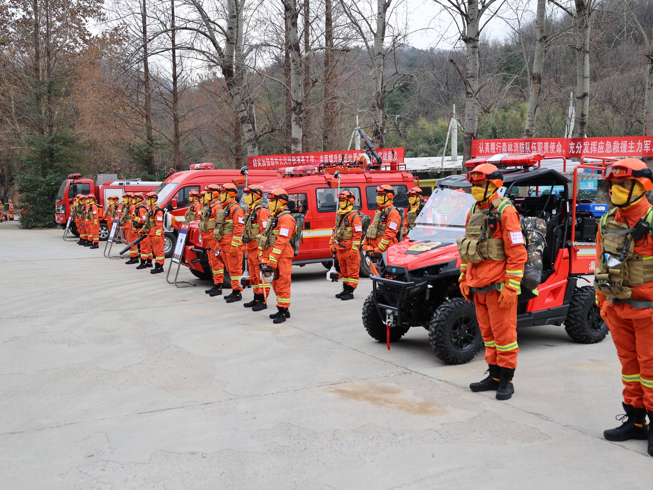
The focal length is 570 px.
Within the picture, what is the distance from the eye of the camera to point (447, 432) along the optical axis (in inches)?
186

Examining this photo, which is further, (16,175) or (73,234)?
(16,175)

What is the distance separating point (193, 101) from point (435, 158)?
24.3 m

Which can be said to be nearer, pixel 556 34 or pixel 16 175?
pixel 556 34

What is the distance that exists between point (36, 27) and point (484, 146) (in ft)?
95.6

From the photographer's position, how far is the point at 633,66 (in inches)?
1348

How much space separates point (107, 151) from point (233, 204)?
36.9 m

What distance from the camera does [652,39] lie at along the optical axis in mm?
15786

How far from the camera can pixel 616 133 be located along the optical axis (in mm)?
30725

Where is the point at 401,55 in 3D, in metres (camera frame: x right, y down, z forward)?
(2.93, -7.39, 22.36)

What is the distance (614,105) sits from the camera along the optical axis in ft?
98.9

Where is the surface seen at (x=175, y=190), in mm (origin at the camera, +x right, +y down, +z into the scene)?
(-4500, -1631, 17198)

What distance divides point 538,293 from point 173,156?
34223 mm

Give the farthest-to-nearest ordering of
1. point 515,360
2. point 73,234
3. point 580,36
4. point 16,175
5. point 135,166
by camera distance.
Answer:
point 135,166 → point 16,175 → point 73,234 → point 580,36 → point 515,360

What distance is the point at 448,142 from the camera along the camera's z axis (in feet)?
132

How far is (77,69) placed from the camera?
132ft

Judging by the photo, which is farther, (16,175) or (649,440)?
(16,175)

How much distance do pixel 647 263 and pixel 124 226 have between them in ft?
59.1

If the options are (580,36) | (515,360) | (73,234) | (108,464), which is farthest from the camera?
(73,234)

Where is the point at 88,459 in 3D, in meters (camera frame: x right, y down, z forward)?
(-1.75, 1.58, 4.25)

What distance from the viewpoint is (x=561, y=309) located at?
732 centimetres

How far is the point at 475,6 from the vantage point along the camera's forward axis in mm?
14144

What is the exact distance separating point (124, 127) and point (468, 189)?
39168 mm
